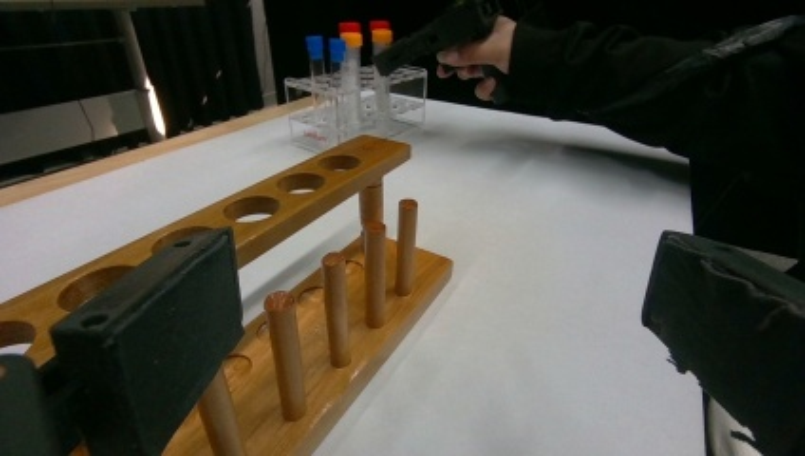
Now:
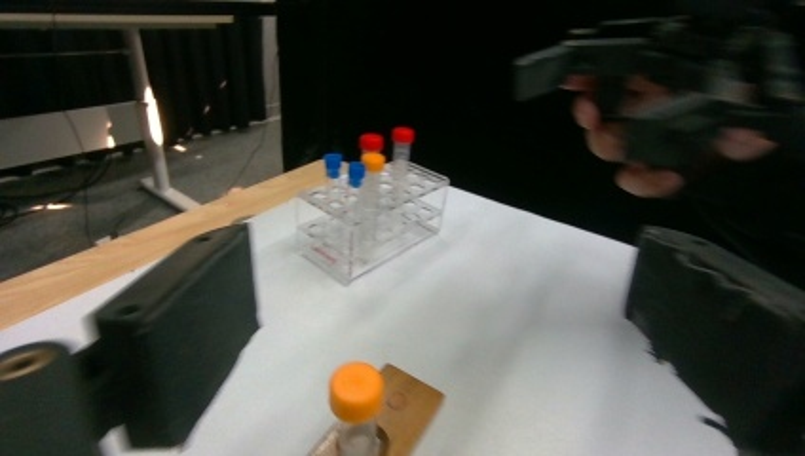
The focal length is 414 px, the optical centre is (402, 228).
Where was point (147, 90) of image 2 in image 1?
[145, 77]
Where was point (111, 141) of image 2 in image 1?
[115, 130]
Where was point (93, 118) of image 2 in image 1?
[97, 108]
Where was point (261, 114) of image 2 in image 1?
[258, 104]
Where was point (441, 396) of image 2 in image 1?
[407, 145]
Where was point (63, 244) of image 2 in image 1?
hidden
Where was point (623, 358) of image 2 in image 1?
[593, 192]
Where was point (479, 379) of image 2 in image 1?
[458, 206]
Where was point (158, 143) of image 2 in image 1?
[161, 132]
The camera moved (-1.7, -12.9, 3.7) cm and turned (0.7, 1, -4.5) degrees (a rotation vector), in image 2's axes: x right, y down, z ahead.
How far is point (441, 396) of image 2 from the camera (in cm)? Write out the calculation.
In image 1: (407, 145)
Lens distortion: small
Without the rotation = (407, 145) rotated by (-0.7, -1, 4.5) degrees = (406, 151)
Shift in y = 151 - 396 = -245 px
Pixels from centre = 151 - 228 = -77 px
Depth = (focal length * move down - pixels from centre * move ahead) / shift = (414 * (-12.9) - (-77) * 3.7) / (-245) = (-5340.6 - (-284.9)) / (-245) = -5055.7 / (-245) = 20.6 cm
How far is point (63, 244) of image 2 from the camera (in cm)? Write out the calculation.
In image 1: hidden, so can't triangulate
Estimated depth: about 139.9 cm
